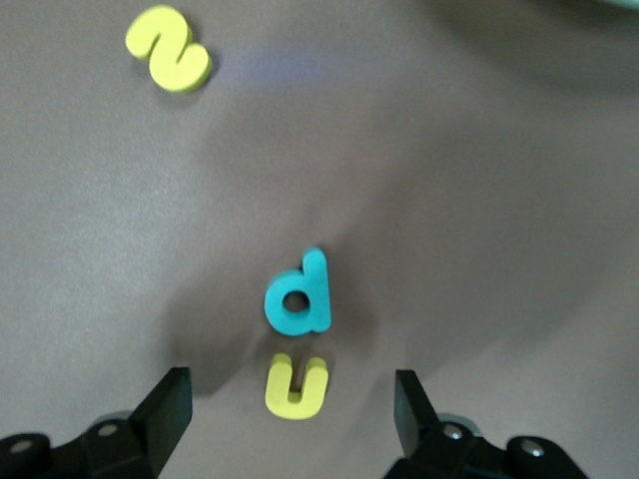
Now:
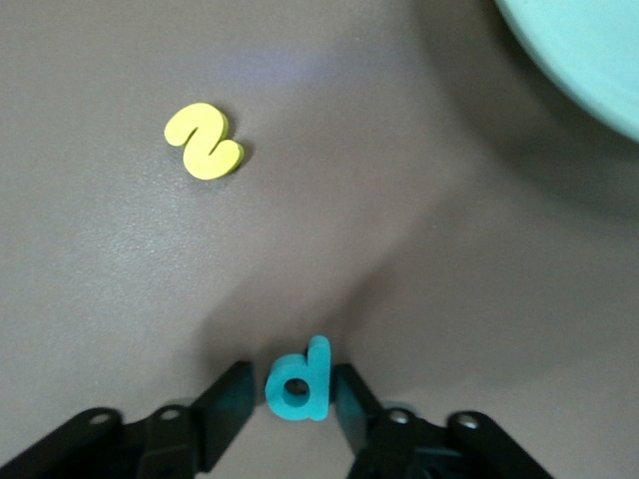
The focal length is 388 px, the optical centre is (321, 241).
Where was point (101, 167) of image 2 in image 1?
[60, 93]
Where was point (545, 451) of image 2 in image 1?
[540, 334]
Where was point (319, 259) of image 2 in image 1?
[303, 167]
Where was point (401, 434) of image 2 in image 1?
on the gripper
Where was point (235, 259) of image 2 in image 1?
[216, 177]
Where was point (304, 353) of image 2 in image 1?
[299, 268]
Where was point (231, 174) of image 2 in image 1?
[201, 86]
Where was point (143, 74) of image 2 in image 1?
out of view
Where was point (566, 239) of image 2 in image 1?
[538, 119]
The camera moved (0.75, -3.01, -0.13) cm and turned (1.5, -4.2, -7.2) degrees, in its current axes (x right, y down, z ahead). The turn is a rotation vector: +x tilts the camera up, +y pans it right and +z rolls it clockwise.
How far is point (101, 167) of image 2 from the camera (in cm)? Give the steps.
Same point in image 1: (60, 93)
Lens distortion: small
Without the rotation = (60, 93) rotated by (-1.5, 4.2, 7.2) degrees = (120, 82)
Parallax in y = 82 − 167 = -85 px
Pixels from centre = 82 − 241 = -159 px
Depth = (focal length × move down − pixels from centre × move ahead) / parallax = (388 × (-3.01) − (-159) × (-0.13)) / (-85) = (-1167.88 − 20.67) / (-85) = -1188.55 / (-85) = 14.0 cm
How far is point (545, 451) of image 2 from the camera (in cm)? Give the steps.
Same point in image 1: (540, 334)
Lens distortion: small
Without the rotation = (540, 334) rotated by (-1.5, 4.2, 7.2) degrees = (566, 379)
Parallax in y = 379 − 451 = -72 px
Pixels from centre = 379 − 241 = 138 px
Depth = (focal length × move down − pixels from centre × move ahead) / parallax = (388 × (-3.01) − 138 × (-0.13)) / (-72) = (-1167.88 − (-17.94)) / (-72) = -1149.94 / (-72) = 16.0 cm
